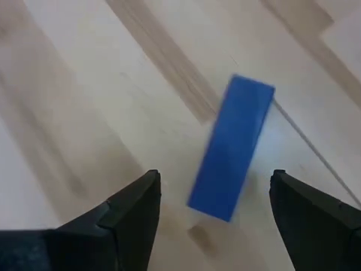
For the fingertips to be even with the blue block at (231, 147), the arm must advance four centimetres.
The blue block at (231, 147) lies to the gripper's right.
